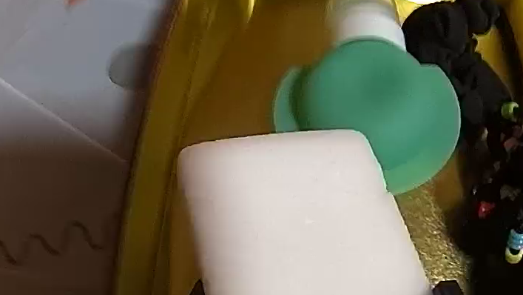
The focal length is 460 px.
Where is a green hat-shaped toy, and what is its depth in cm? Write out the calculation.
Pixel: (366, 86)
Endpoints: (300, 68), (453, 150)
Span in pixels = √((453 - 300)² + (150 - 68)²) = 174 px
True span ≈ 6.8 cm
Depth = focal length × true span / span in pixels = 460 × 6.8 / 174 = 18.0 cm
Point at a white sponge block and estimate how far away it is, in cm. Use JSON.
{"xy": [317, 290], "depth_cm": 10.8}
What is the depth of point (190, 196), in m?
0.113
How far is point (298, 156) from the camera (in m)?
0.123
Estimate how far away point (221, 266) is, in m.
0.105
